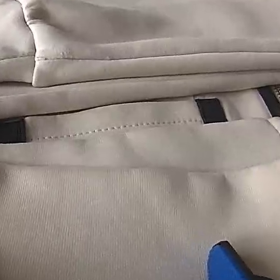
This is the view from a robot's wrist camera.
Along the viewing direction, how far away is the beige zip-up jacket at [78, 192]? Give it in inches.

I'd estimate 4.8 in.

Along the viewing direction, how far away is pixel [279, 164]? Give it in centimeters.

I'd estimate 14.2 cm.

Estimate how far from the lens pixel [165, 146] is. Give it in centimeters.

I'd estimate 14.2 cm.

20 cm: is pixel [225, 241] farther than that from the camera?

No

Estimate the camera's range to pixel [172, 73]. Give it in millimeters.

171 mm from the camera.

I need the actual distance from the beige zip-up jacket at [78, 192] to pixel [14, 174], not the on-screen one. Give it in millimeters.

I get 27 mm.

